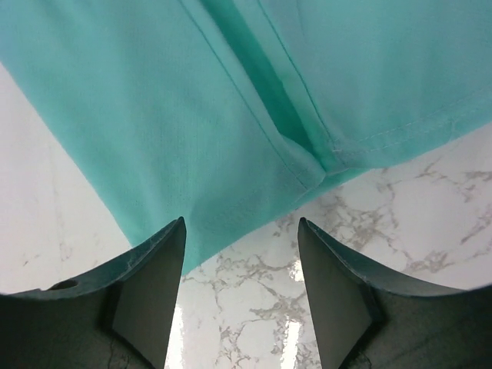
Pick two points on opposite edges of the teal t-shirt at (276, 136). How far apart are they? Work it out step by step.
Real size ≈ 22.0 cm
Endpoints: (55, 136), (460, 136)
Apparent size = 460 - 55 = 405 px
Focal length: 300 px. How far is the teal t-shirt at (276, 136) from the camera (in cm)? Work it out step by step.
Depth = focal length * real size / apparent size = 300 * 22.0 / 405 = 16.3 cm
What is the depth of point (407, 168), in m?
0.160
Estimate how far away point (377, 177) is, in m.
0.163
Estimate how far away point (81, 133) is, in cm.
16.9
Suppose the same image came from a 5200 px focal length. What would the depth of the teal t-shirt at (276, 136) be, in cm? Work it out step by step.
Depth = focal length * real size / apparent size = 5200 * 22.0 / 405 = 282.5 cm
